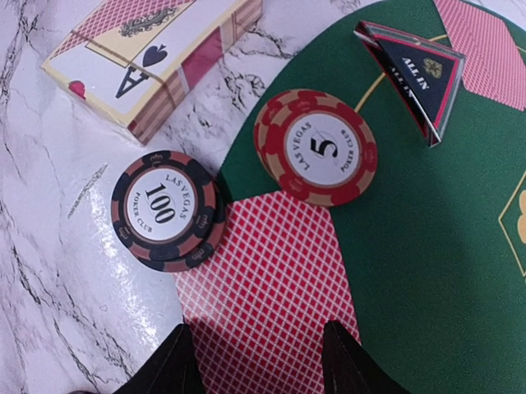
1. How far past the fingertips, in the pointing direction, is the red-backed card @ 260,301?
0.010 meters
